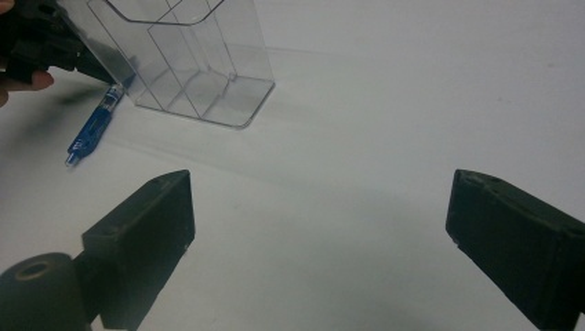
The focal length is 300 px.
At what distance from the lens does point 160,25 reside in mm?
174

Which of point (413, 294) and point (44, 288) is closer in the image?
point (44, 288)

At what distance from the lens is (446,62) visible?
0.775 ft

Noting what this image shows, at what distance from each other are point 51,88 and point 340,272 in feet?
1.223

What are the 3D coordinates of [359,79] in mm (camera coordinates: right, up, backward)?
(55, 70, -243)

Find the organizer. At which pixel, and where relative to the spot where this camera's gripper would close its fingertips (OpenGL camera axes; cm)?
[199,62], offset (-6.7, 7.1, -7.7)

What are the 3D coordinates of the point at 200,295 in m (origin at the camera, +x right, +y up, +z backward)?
(-0.050, -0.071, -0.163)

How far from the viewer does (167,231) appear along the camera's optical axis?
7.7 centimetres

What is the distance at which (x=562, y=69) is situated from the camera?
0.687 feet

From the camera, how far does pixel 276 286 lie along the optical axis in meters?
0.158

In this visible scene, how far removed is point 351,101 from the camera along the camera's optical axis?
23.0cm

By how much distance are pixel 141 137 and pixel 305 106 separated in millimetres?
141

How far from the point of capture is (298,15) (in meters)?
0.324

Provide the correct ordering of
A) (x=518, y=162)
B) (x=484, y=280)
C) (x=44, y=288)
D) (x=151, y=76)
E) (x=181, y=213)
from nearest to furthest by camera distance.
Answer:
(x=44, y=288) → (x=181, y=213) → (x=484, y=280) → (x=518, y=162) → (x=151, y=76)

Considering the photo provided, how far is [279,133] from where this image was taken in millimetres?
225

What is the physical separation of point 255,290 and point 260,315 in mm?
13

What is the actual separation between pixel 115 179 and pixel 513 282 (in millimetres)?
246

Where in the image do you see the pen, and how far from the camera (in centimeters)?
[93,127], 25.9 centimeters

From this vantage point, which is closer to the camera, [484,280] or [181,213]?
[181,213]
